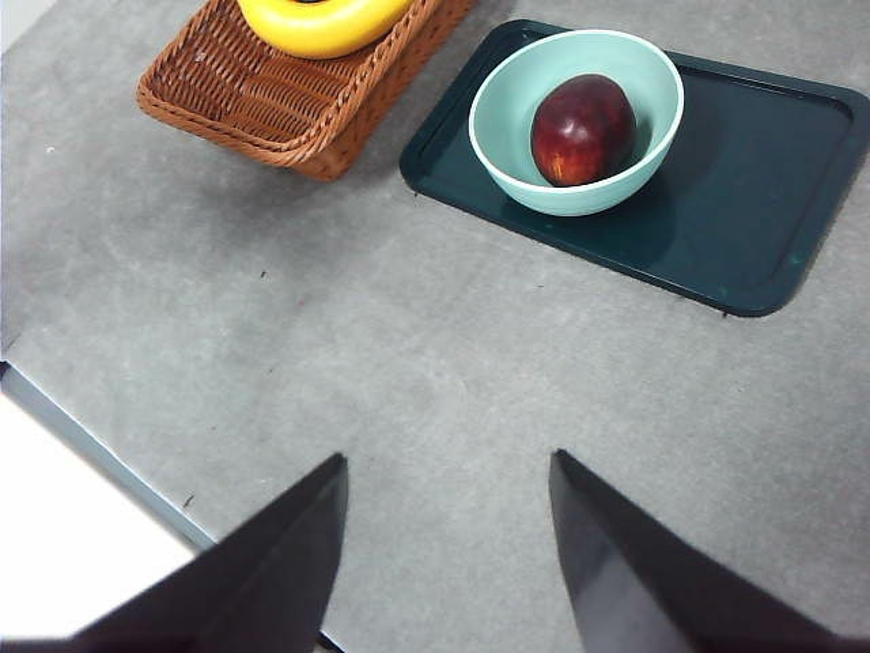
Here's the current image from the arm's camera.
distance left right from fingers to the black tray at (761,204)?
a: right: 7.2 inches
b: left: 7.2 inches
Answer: a: right: 7.2 inches
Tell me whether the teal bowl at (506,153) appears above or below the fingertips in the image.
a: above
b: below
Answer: a: above
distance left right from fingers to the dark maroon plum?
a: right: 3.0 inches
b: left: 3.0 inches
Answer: a: right: 3.0 inches
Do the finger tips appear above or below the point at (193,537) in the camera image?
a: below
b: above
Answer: b: above
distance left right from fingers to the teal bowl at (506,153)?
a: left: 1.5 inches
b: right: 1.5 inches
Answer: b: right: 1.5 inches
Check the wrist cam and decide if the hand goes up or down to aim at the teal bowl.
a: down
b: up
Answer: b: up
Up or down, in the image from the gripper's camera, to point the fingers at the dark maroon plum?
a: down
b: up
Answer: b: up
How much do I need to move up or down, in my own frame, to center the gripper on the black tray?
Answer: up: 0.3 inches
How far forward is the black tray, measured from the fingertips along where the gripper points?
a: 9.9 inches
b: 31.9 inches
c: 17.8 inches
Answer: a: 9.9 inches
